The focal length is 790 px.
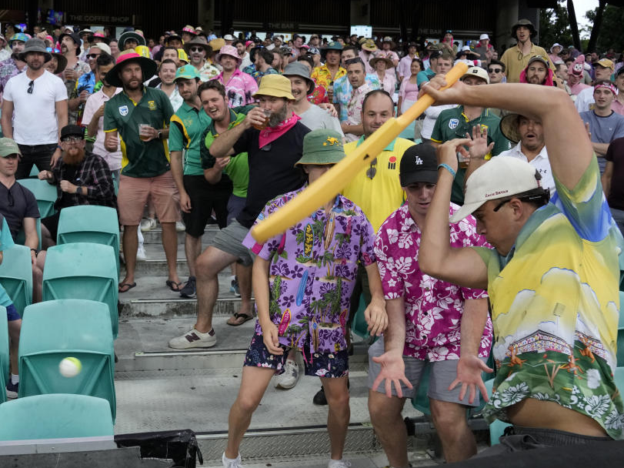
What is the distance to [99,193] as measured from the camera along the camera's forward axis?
7356 millimetres

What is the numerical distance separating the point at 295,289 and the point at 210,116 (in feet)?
8.35

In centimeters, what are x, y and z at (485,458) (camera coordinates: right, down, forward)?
(42, 54, 191)

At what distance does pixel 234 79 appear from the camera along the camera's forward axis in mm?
9289

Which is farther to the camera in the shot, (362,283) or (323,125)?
(323,125)

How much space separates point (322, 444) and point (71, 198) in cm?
381

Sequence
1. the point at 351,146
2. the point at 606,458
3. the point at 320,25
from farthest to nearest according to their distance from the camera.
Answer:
the point at 320,25 → the point at 351,146 → the point at 606,458

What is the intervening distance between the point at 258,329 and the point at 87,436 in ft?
3.62

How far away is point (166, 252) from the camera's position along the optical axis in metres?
7.15

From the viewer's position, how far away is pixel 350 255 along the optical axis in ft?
14.2

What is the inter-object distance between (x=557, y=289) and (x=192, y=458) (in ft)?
5.04

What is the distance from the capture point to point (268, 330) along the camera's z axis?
164 inches

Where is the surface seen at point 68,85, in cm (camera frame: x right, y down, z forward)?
(-335, -204, 1075)

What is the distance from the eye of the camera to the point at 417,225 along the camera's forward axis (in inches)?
159

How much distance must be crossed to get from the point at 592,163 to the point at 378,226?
9.20 ft

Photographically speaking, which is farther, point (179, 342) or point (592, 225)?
point (179, 342)

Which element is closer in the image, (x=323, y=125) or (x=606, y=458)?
(x=606, y=458)

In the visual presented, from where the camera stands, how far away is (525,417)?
249 centimetres

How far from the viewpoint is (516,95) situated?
2438mm

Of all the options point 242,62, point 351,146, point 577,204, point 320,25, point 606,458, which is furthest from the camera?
point 320,25

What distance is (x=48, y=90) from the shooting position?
27.4 feet

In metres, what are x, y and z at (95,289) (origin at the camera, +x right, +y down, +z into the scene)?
(-1.63, 0.42, 5.89)

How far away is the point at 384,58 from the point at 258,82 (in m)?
2.44
